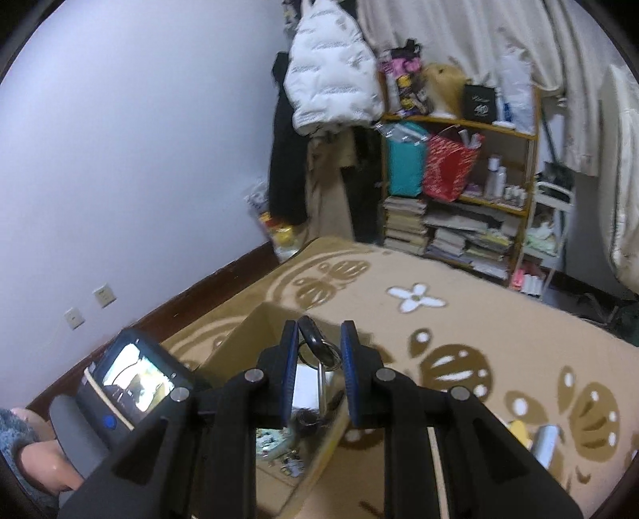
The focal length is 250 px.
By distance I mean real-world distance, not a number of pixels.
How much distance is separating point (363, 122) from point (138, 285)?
119.4cm

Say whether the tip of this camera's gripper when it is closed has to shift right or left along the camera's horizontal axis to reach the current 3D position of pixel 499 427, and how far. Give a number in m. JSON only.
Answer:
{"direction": "right", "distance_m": 0.050}

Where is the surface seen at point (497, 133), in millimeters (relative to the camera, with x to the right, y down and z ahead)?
(836, -618, 810)

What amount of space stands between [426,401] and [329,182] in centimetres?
113.9

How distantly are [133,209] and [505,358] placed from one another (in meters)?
1.269

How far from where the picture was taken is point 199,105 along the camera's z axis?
0.857m

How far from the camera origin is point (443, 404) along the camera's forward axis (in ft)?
0.205

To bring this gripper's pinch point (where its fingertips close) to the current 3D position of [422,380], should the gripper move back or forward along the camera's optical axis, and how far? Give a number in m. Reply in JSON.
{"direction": "forward", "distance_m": 0.163}

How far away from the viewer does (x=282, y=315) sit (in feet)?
0.983

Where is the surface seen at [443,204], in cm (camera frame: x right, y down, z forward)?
(58.9, -28.9, 104.4)

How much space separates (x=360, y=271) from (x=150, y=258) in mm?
956

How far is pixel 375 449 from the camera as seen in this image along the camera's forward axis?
0.226 metres

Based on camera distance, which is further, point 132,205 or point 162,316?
point 162,316

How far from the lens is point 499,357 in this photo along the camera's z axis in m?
0.292

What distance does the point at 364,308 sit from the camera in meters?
0.430

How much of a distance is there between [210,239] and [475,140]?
127.2cm

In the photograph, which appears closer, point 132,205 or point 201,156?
point 132,205

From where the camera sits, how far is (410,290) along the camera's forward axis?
1.490 feet

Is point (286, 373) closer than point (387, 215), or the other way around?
point (286, 373)

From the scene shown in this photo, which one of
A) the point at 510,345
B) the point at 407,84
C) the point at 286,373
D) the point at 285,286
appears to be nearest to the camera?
the point at 286,373

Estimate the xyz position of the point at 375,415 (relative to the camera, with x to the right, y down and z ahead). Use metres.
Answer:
(0.016, 0.045, 0.062)

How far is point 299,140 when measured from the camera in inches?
38.67

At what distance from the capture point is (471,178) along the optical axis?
3.108ft

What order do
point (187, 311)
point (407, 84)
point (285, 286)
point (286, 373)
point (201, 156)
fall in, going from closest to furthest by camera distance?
point (286, 373)
point (285, 286)
point (407, 84)
point (201, 156)
point (187, 311)

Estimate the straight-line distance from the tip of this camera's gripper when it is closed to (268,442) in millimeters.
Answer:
175

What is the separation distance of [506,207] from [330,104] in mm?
811

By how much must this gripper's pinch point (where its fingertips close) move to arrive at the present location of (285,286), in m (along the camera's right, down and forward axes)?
(-0.075, 0.010, 0.398)
